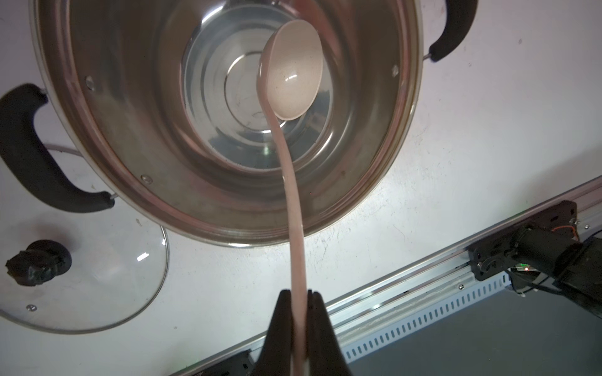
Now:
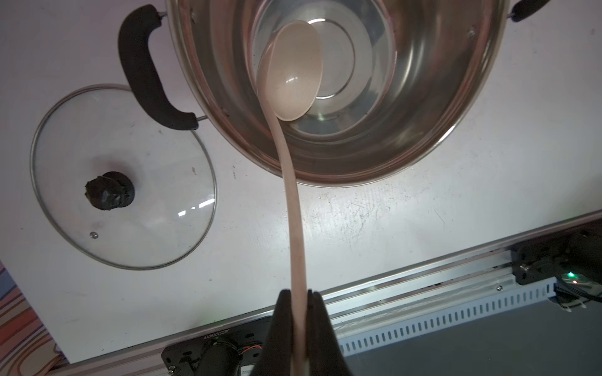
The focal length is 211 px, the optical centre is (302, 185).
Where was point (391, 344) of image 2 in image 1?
[367, 355]
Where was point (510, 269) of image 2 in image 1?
[469, 267]
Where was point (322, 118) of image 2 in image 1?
[268, 152]
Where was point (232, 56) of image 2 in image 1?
[155, 108]
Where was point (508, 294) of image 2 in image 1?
[470, 290]
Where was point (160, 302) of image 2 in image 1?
[124, 359]
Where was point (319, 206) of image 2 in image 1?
hidden
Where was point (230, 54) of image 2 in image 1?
[151, 107]
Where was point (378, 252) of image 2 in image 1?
[344, 272]
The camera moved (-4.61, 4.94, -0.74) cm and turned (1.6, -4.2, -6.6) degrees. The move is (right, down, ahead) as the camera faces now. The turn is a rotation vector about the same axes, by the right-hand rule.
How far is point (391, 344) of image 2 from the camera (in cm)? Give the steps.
Same point in image 1: (367, 355)
Lens distortion: small, but non-square pixels can throw off triangulation
Estimated depth ≈ 37.7 cm
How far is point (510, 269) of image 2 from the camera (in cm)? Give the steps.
Same point in image 1: (469, 267)
Lens distortion: small
Without the rotation = (469, 267) rotated by (-1.6, 4.2, 6.6) degrees = (486, 300)
Disparity in y = 300 - 269 = 31 px
Pixels from centre = 300 - 185 = 115 px
Depth = (focal length · move down - pixels from centre · move ahead) / disparity = (211 · 4.94 - 115 · (-0.74)) / 31 = (1042.34 - (-85.1)) / 31 = 1127.44 / 31 = 36.4 cm
